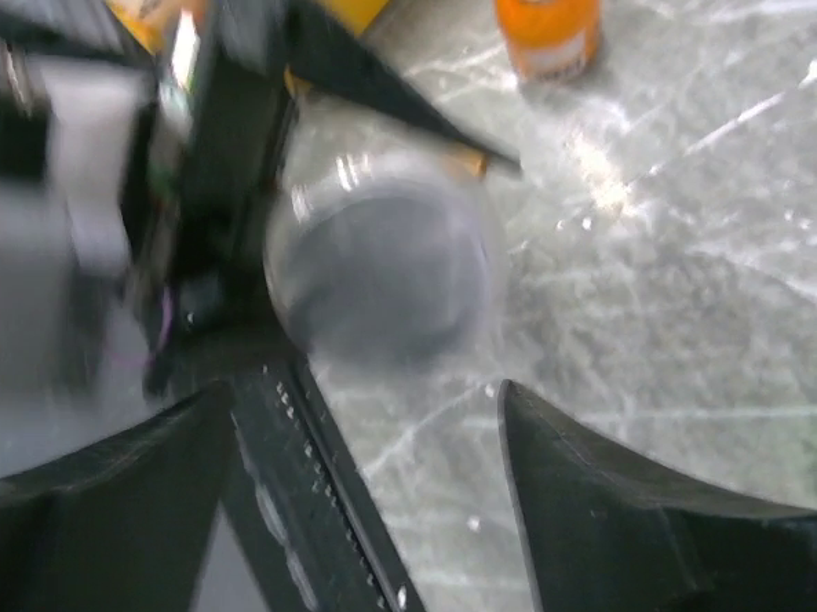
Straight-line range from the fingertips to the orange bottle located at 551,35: 28 cm.
